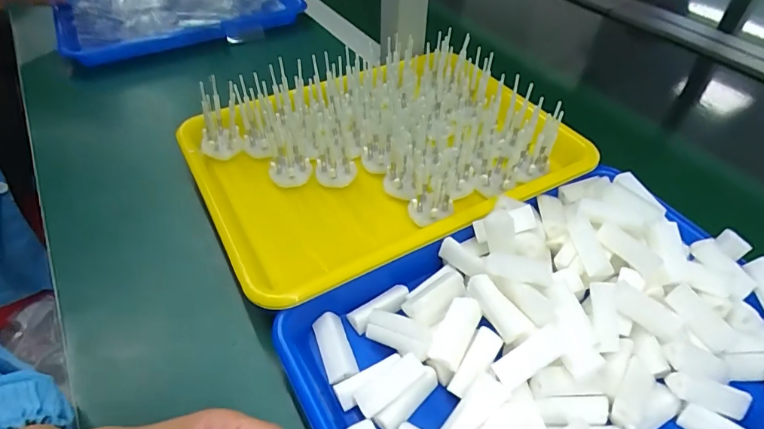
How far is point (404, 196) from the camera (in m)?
0.393
